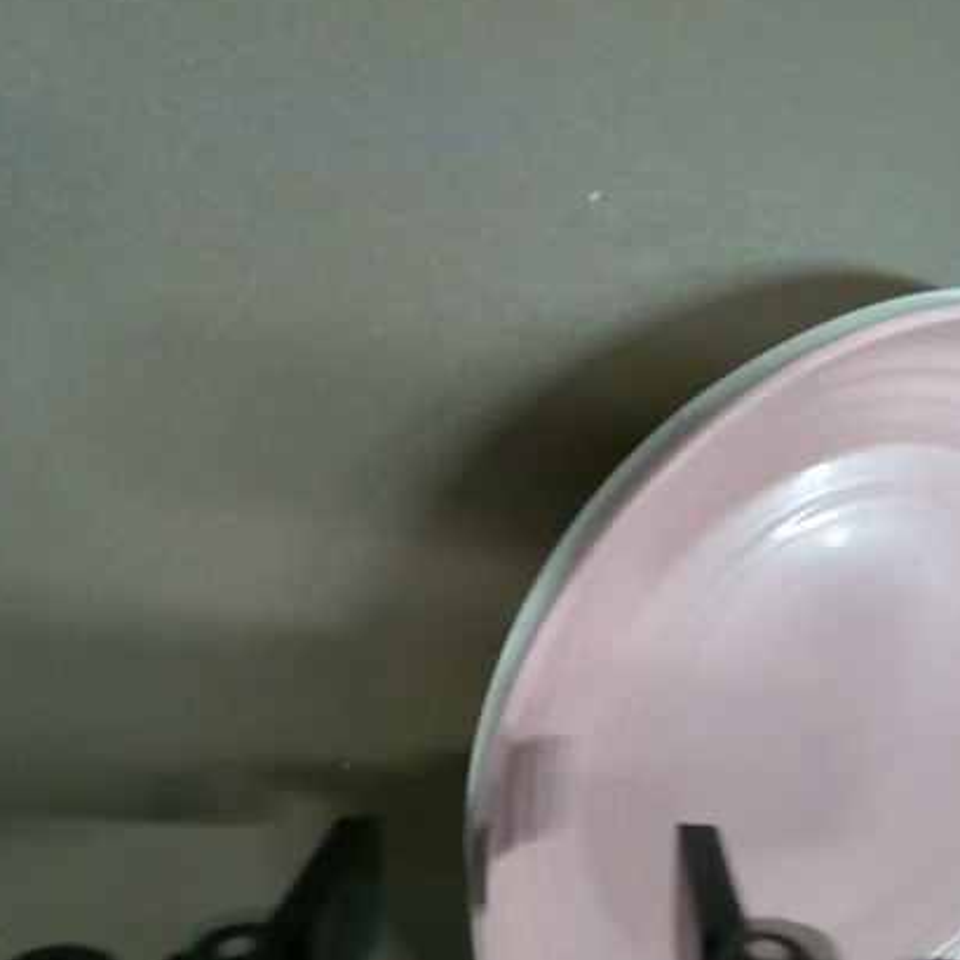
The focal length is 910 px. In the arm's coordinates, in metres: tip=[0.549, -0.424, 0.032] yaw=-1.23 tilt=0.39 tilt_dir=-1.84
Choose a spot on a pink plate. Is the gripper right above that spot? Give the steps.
Pink plate: pixel (900, 618)
Where the gripper would land: (515, 877)
Offset right in the image ≈ 0.086 m
Offset up in the image ≈ 0.037 m
Image right, in the arm's axes = (cos(yaw), sin(yaw)) = (cos(-1.23), sin(-1.23)) = (0.334, -0.942)
Image up, in the arm's axes = (-sin(yaw), cos(yaw)) = (0.942, 0.334)
Move = offset right × image right + offset up × image up = 0.086 × (0.334, -0.942) + 0.037 × (0.942, 0.334) = (0.064, -0.069) m
Target = tip + move = (0.549, -0.424) + (0.064, -0.069) = (0.613, -0.493) m
Length of the move = √(0.064² + (-0.069)²) = 0.094 m
Lined up (within 0.02 m)? 0.094 ≥ 0.02, so no
